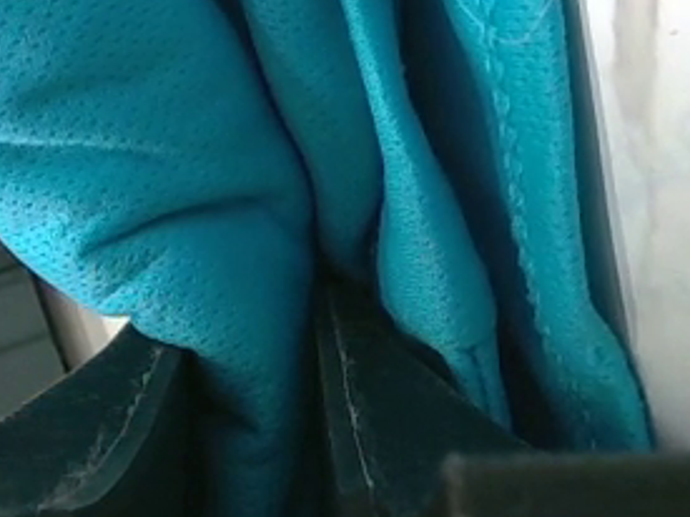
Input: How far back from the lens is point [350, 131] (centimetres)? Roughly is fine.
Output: Its depth is about 11 centimetres.
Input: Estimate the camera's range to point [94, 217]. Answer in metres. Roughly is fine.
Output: 0.10 metres or so.
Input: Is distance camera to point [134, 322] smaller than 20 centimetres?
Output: Yes
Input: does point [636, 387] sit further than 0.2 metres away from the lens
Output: No
